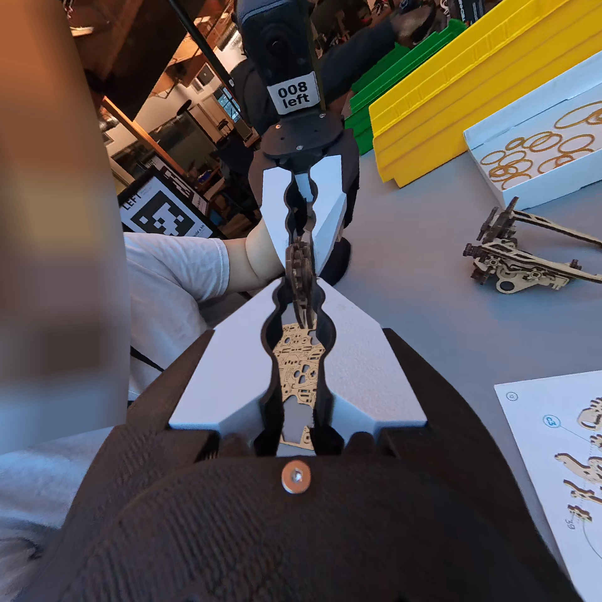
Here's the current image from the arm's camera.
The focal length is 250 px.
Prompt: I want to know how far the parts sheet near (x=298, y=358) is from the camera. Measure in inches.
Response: The camera is 13.6 inches from the parts sheet near (x=298, y=358).

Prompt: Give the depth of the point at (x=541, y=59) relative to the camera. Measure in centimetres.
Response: Approximately 30.8 centimetres.

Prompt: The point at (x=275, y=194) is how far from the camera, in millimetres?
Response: Somewhere near 197 millimetres.

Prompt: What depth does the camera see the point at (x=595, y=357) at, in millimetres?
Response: It's about 168 millimetres away.

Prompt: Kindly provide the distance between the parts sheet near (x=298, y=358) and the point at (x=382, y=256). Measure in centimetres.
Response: That's roughly 19.0 centimetres.

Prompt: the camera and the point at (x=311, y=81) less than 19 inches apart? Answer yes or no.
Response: yes

